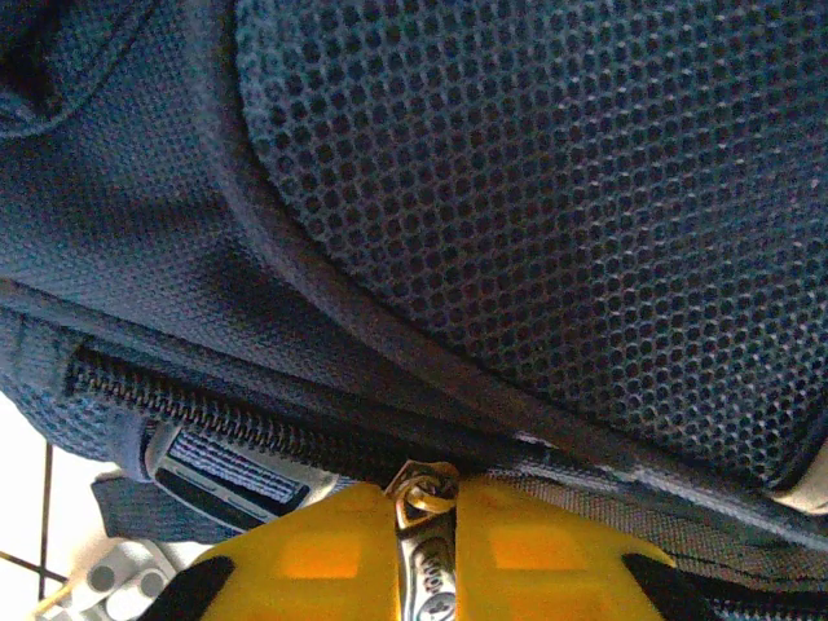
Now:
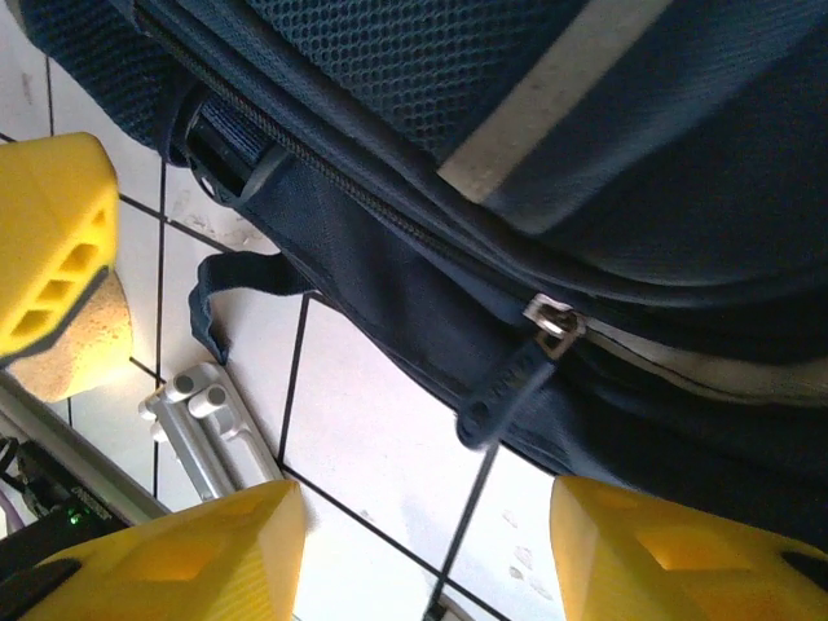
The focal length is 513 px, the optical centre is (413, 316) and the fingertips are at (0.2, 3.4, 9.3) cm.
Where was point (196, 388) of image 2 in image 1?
[118, 580]
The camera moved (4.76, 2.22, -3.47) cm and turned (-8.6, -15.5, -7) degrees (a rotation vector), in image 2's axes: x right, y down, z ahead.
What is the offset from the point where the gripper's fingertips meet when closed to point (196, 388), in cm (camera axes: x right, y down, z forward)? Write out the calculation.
Match in image 1: (118, 580)
Lens distortion: small
With the camera's turn undone = (118, 580) rotated by (8.6, 15.5, 7) degrees = (272, 443)
Parallax in x = 272 - 196 = 76 px
Pixels from centre = 272 - 413 = -141 px
Depth = (focal length × move right - pixels from centre × move ahead) / parallax = (513 × 4.76 - (-141) × (-3.47)) / 76 = (2441.88 - 489.27) / 76 = 1952.61 / 76 = 25.7 cm
Right of the camera ≈ -11.0 cm
Down from the camera ≈ 3.7 cm
Offset = (right, down, depth) - fingertips = (-11.0, 3.7, 25.7) - (0.2, 3.4, 9.3) = (-11.2, 0.3, 16.4) cm
Between the fingers? no
